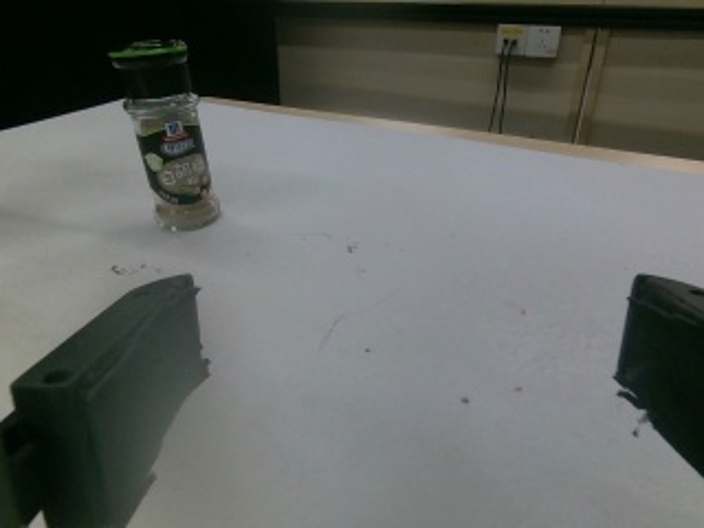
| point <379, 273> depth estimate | 0.256 metres |
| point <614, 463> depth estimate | 0.154 metres |
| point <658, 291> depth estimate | 0.082 metres |
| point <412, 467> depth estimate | 0.157 metres |
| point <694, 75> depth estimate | 1.226 metres |
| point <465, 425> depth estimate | 0.170 metres |
